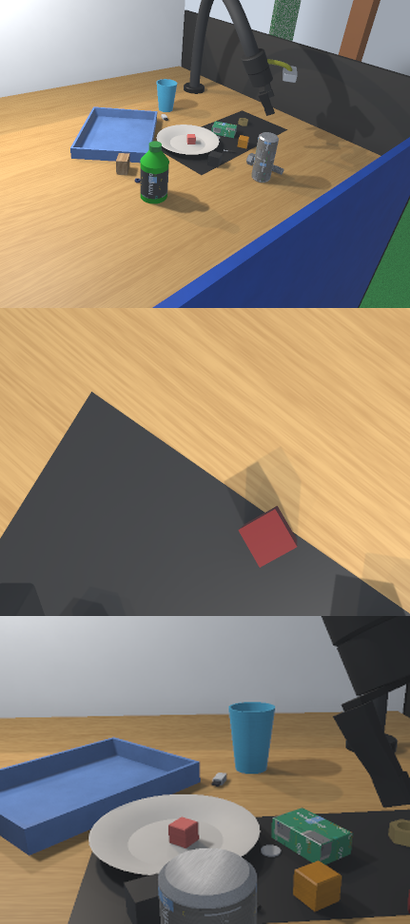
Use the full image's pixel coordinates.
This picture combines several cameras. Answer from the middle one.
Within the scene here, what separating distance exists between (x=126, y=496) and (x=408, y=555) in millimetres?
168

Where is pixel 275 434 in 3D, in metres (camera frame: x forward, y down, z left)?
(0.225, -0.016, -0.041)

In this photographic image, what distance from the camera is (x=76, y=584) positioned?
0.25 metres

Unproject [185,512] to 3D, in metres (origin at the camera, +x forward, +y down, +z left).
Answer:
(0.236, 0.030, 0.012)

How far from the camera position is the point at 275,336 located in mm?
227

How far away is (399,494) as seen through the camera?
0.21 m

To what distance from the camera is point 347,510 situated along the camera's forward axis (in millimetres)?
214

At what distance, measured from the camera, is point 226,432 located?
232 mm

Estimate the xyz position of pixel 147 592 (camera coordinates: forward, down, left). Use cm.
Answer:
(24.0, 7.9, 3.5)

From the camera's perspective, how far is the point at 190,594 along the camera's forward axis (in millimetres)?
233

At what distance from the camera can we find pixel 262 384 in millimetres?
228

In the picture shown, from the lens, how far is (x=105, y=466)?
249 mm

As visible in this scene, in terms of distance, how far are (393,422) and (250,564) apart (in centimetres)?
11.4

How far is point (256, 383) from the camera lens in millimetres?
228
